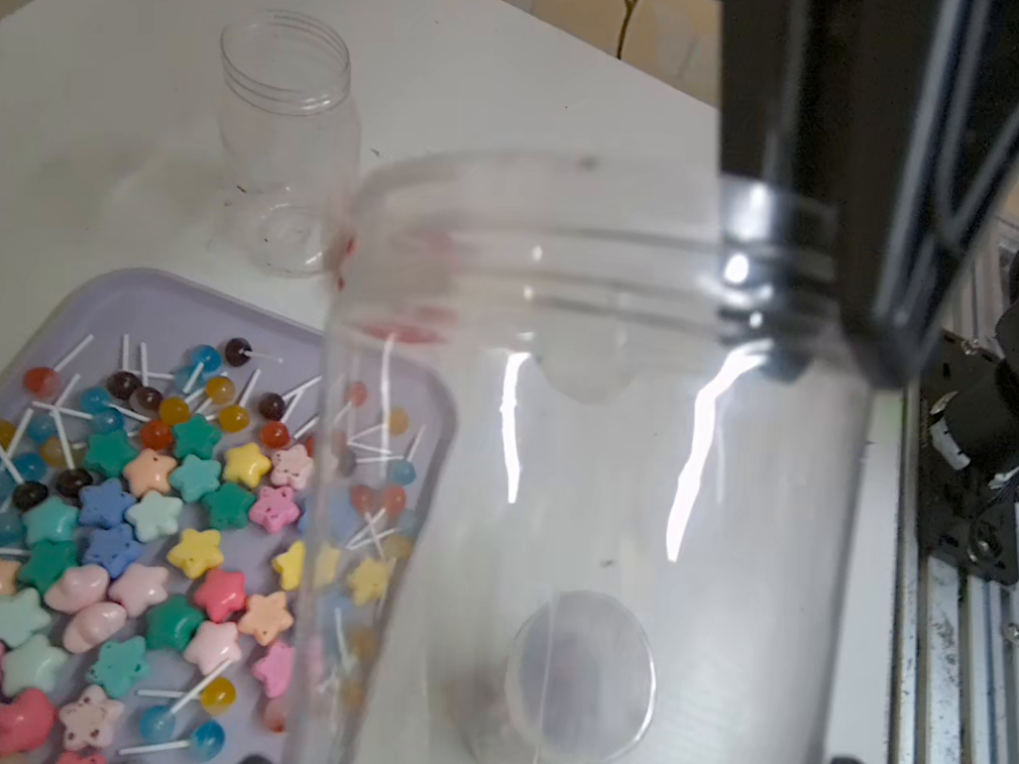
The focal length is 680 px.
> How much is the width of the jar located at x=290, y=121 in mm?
Something like 71 millimetres.
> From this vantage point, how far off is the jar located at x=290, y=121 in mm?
Roughly 343 millimetres.
